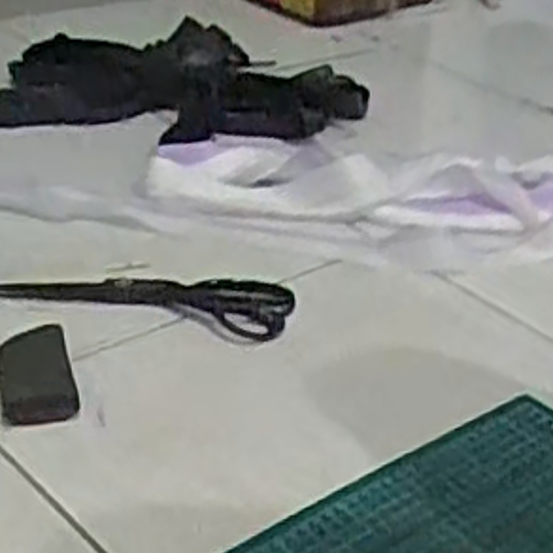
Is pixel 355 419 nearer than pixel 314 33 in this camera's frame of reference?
Yes

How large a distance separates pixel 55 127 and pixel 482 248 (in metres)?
0.458

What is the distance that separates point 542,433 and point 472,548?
12.9cm

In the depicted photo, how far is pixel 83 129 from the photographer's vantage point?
1168mm

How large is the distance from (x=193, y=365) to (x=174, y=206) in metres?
0.228

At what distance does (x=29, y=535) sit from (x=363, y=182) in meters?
0.511

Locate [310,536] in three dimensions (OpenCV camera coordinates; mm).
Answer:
(20, 155, 653)

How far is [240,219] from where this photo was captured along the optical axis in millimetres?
989

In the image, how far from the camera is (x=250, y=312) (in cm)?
86.0

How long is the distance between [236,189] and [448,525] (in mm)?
452

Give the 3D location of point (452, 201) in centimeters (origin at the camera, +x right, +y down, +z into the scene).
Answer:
(16.6, -7.1, 104.2)

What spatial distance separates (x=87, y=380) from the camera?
780mm

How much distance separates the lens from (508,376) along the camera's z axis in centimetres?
80.3

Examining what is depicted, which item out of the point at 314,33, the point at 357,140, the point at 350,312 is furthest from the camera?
the point at 314,33

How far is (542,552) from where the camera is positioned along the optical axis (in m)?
0.644

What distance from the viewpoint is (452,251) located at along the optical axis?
3.209 feet

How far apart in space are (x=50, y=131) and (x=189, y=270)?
12.86 inches

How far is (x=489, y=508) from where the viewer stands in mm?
675

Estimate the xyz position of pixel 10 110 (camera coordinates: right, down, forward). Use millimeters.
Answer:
(-269, -167, 1172)

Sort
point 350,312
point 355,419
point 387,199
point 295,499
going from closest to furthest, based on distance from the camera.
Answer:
1. point 295,499
2. point 355,419
3. point 350,312
4. point 387,199

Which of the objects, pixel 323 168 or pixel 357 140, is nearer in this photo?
pixel 323 168

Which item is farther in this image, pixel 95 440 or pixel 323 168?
pixel 323 168

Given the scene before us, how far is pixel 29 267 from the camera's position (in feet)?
2.940
